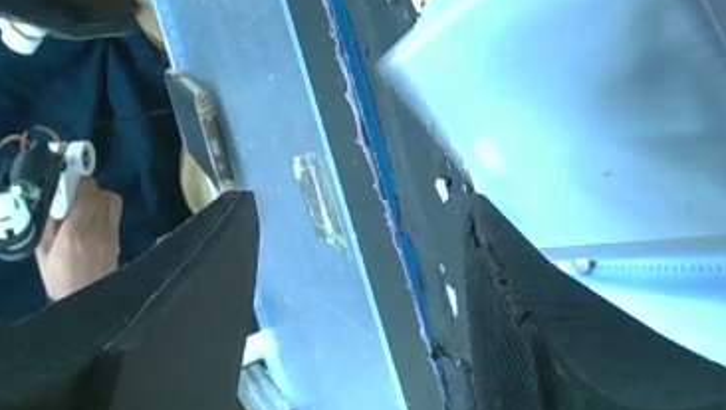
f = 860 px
I need the actual distance from the spot at pixel column 494, row 12 to the spot at pixel column 675, row 26, not the on-screen one. Use centimetres.
about 3.8 centimetres

Can you tell if the spot at pixel column 383, row 331 is more than 86 centimetres away from the camera?
no

Is the spot at pixel column 516, row 387 at less than 14 centimetres from the camera?
yes

What distance is the spot at pixel column 441, row 191 from the camera at in centimetres?
about 26.6 centimetres

Depth of the spot at pixel column 675, row 26 from the viewer in centimetres?
about 11.2 centimetres

Assess if the spot at pixel column 356, row 262 is at a larger distance from the camera than the spot at pixel column 494, row 12.
yes

